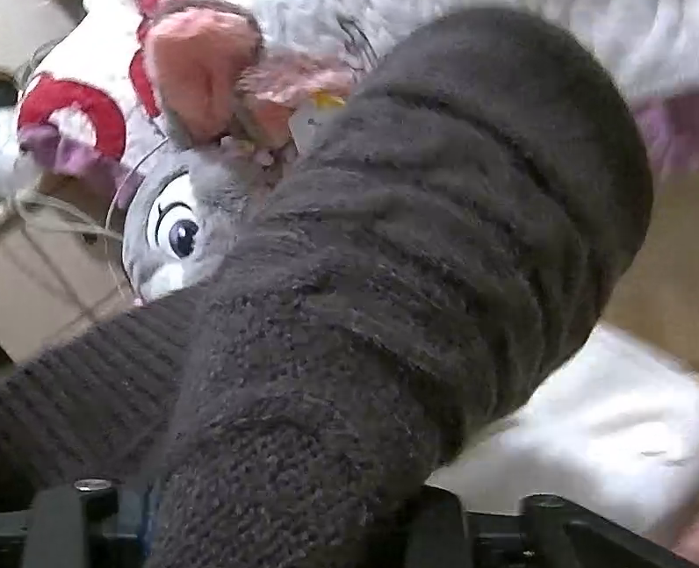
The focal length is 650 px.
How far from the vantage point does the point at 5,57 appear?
36.34 inches

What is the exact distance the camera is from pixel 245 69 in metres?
0.483

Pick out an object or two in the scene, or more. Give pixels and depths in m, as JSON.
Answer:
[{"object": "folded white cloth", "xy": [587, 432], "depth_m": 0.340}]

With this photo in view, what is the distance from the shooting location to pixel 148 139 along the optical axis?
71.7 centimetres

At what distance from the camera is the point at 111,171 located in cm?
69.7

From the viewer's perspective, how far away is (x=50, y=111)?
0.690 meters

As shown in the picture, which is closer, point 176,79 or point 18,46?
point 176,79

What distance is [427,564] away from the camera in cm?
7.4

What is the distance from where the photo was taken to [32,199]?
2.247 ft

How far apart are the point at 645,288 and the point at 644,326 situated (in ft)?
0.119

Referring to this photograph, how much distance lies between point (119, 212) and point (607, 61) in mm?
552

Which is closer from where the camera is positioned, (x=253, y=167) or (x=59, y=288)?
(x=253, y=167)

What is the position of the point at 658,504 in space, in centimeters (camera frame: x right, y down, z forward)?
(16.6, 11.1, 30.4)

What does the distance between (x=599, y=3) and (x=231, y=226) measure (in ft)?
1.153

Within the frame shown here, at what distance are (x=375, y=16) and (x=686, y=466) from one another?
349 millimetres

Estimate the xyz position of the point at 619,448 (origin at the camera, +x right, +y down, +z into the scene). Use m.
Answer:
(0.149, 0.086, 0.327)

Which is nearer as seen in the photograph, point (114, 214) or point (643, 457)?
point (643, 457)

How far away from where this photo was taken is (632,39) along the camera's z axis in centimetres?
31.0
